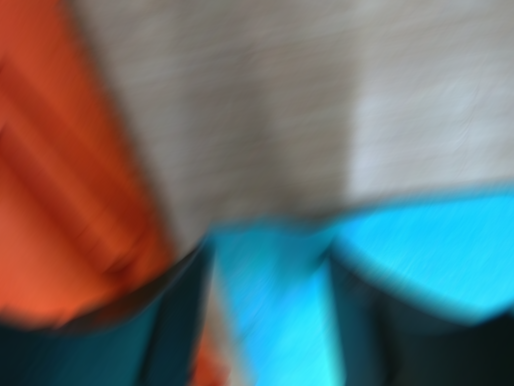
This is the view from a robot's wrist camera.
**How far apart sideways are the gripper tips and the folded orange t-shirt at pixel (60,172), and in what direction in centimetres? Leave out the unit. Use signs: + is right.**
-7.2

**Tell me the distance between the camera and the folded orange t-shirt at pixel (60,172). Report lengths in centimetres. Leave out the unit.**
11.8

